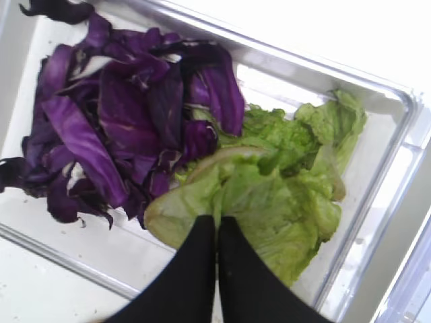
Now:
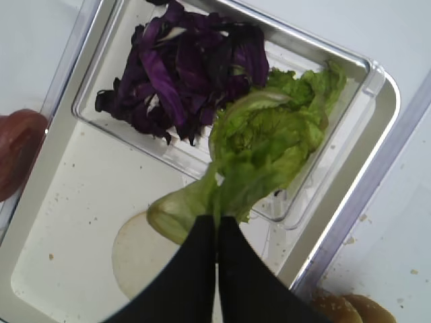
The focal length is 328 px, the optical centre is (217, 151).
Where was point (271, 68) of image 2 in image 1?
[249, 105]
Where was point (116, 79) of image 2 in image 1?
[26, 138]
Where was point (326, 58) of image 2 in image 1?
[331, 87]
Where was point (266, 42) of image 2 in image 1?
[237, 65]
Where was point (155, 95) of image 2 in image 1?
[77, 163]
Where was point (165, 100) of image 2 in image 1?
[92, 170]
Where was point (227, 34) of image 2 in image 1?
[179, 59]
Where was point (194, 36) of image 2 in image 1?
[129, 66]
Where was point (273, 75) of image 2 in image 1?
[251, 115]
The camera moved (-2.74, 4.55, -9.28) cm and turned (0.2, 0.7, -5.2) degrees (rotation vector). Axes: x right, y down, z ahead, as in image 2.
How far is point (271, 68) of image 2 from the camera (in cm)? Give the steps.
Same point in image 1: (249, 105)
Lens distortion: small
Corrected for the turn = (249, 105) rotated by (-0.2, -0.7, 5.2) degrees = (249, 109)
Shift in y = 109 - 68 = 41 px
Pixels from centre = 109 - 151 = -42 px
Depth = (focal length × move down - pixels from centre × move ahead) / shift = (328 × 4.55 - (-42) × (-9.28)) / 41 = (1492.4 - 389.76) / 41 = 1102.64 / 41 = 26.9 cm
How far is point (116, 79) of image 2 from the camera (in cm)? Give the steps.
Same point in image 1: (26, 138)
Lens distortion: small
Corrected for the turn = (26, 138) rotated by (-0.2, -0.7, 5.2) degrees = (23, 121)
Shift in x = 23 - 116 = -93 px
Pixels from centre = 23 - 217 = -194 px
Depth = (focal length × move right - pixels from centre × move ahead) / shift = (328 × (-2.74) - (-194) × (-9.28)) / (-93) = (-898.72 - 1800.32) / (-93) = -2699.04 / (-93) = 29.0 cm
